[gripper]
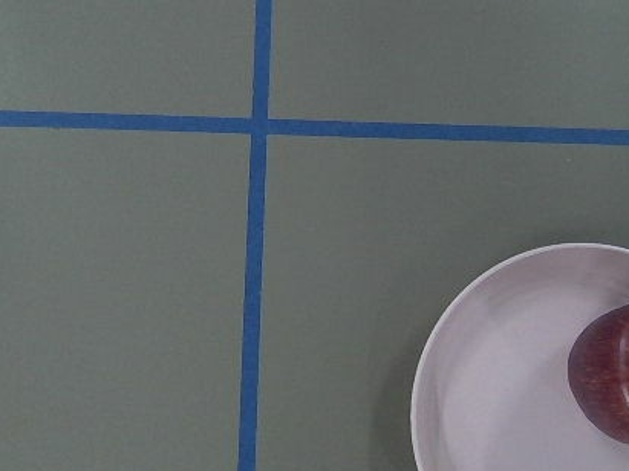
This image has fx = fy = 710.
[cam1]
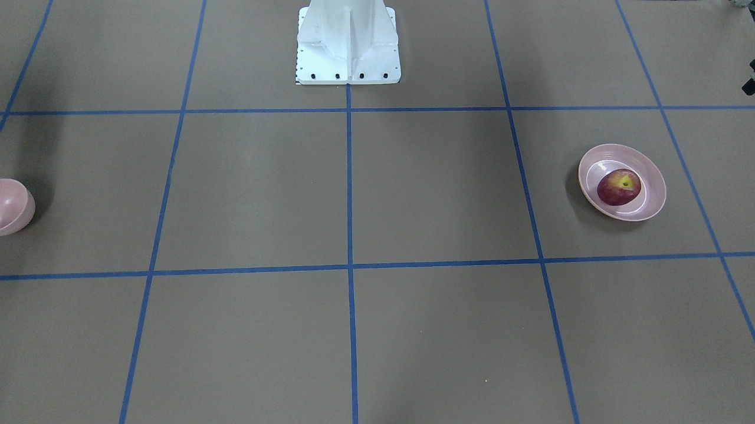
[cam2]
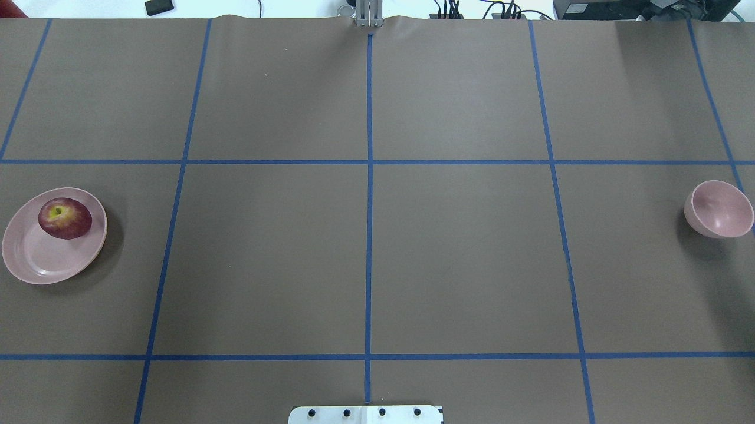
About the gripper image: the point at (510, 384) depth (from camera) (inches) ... 16.2
